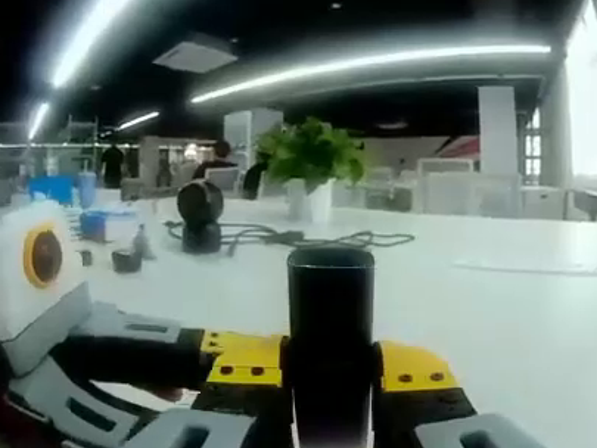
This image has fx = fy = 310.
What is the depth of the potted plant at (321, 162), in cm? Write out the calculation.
Physical size ≈ 24.4 cm
Edge pixels: (284, 184), (357, 142)
Apparent size = √((357 − 284)² + (184 − 142)²) = 84 px
Distance = focal length × physical size ÷ apparent size = 310 × 24.4 ÷ 84 = 90.0 cm
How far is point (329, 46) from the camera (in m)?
3.55
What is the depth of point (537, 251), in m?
0.53
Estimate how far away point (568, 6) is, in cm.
213.5
